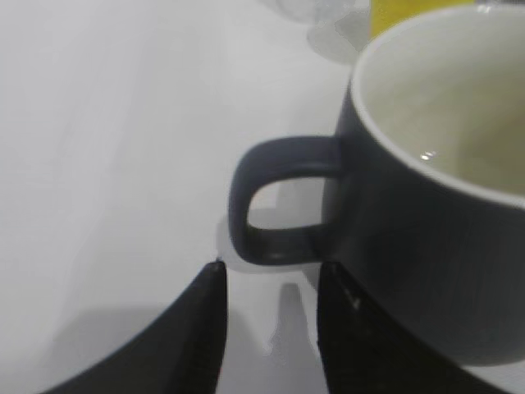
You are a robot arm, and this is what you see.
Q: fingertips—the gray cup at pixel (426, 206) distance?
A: 5.6 cm
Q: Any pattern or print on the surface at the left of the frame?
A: No, it's plain and light-coloured, with just some soft shadows.
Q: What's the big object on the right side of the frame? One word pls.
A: Mug
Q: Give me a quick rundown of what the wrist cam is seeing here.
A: A dark grey mug with a pale interior sits on a light, plain surface, with its handle pointing left. Two black gripper fingers come in from the bottom edge. Something yellow and something clear are partly visible behind the mug at the top.
